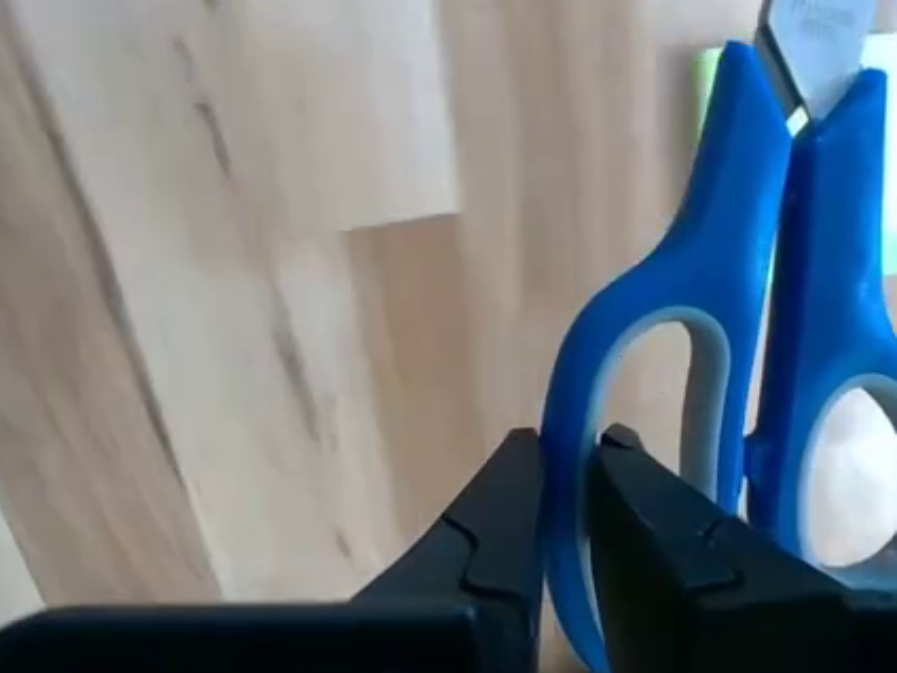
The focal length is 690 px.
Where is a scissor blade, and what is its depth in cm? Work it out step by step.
Location: (813, 15)
Edge pixels: (760, 19), (863, 44)
Size in the image = √((863 - 760)² + (44 - 19)²) = 106 px
True size ≈ 1.6 cm
Depth = focal length · true size / size in the image = 690 · 1.6 / 106 = 10.4 cm
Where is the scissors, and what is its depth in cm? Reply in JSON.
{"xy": [779, 185], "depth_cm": 10.1}
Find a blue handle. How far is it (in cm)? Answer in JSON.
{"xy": [694, 284], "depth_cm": 9.9}
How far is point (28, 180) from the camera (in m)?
0.150
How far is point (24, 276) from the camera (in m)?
0.156
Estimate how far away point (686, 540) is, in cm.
7.0
